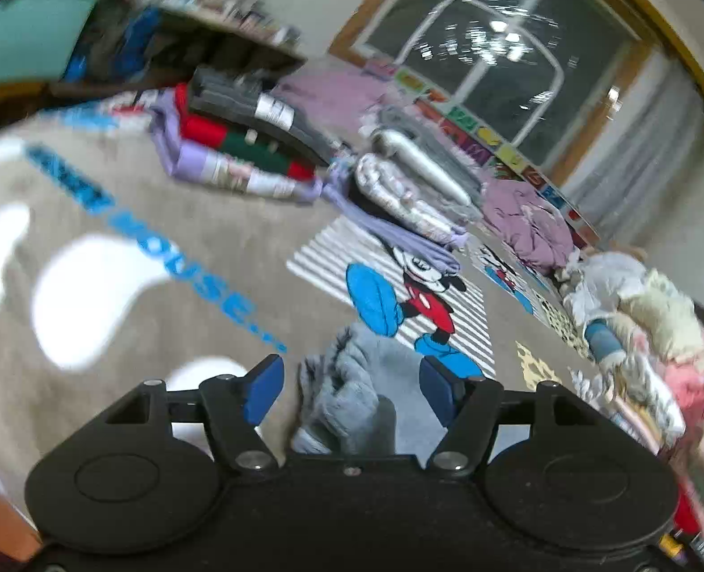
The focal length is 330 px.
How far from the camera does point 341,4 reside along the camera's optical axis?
1.373 meters

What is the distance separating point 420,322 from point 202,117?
0.348 metres

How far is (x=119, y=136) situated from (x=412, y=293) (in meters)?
0.451

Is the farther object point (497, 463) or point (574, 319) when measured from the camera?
point (574, 319)

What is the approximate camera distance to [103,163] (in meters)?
0.265

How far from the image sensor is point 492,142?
1558mm

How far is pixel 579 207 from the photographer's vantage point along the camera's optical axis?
1.583 m

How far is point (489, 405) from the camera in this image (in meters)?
0.082

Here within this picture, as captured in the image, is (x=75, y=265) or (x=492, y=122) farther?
(x=492, y=122)

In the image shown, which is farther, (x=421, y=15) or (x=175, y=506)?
(x=421, y=15)

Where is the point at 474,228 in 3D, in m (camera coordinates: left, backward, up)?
(-0.456, -1.169, 0.213)

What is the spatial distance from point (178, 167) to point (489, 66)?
1779 mm

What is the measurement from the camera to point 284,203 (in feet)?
1.429

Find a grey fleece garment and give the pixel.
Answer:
(351, 390)

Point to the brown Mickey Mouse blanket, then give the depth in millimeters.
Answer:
[127, 247], 215 millimeters

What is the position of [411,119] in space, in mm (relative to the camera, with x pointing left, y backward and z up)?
(-98, -494, 274)

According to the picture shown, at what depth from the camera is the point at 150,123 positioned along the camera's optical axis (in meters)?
0.390

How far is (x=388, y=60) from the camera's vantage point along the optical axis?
1472 millimetres

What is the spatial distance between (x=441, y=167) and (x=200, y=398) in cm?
52.7
